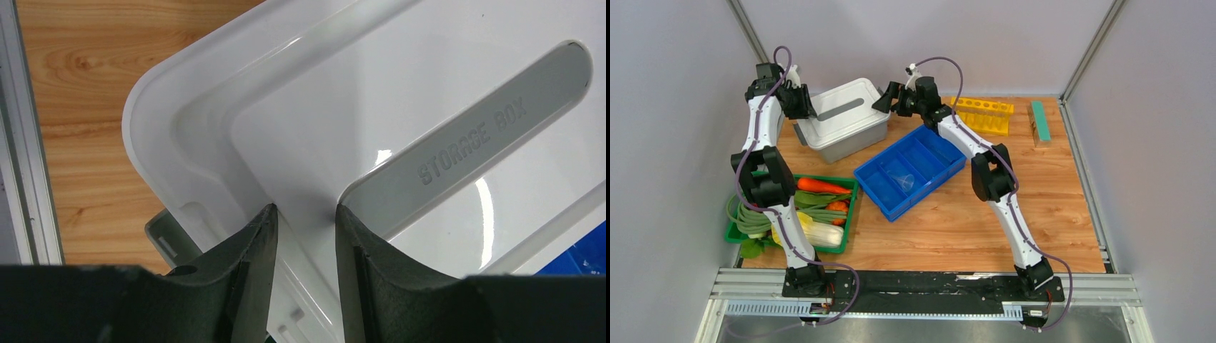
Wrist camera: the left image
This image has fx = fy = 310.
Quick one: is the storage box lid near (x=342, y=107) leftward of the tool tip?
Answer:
no
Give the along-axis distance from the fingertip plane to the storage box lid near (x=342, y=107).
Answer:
approximately 3.4 centimetres
